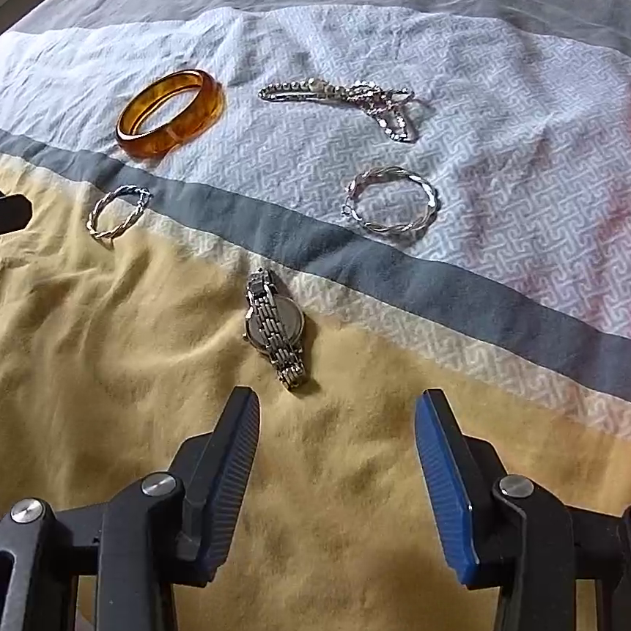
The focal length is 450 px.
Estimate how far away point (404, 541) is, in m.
0.123
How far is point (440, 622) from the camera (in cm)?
10.5
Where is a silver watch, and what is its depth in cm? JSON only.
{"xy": [275, 330], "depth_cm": 16.9}
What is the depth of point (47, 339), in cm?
19.4
